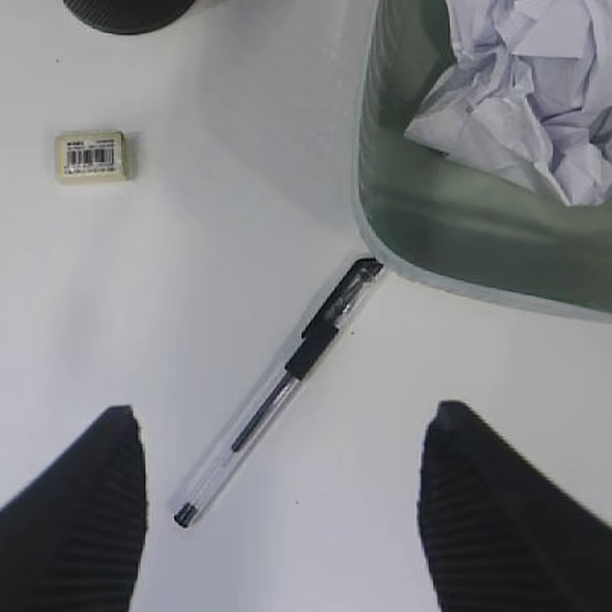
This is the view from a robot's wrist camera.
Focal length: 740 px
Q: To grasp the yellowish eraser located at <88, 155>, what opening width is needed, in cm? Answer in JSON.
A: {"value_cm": 2.4}
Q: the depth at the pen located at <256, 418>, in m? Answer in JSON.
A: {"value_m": 0.348}
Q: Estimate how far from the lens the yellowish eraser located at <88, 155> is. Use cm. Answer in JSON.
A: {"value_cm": 35.5}
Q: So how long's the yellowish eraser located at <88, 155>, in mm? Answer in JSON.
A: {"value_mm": 34}
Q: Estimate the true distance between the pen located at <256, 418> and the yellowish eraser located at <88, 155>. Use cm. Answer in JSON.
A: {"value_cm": 14.8}
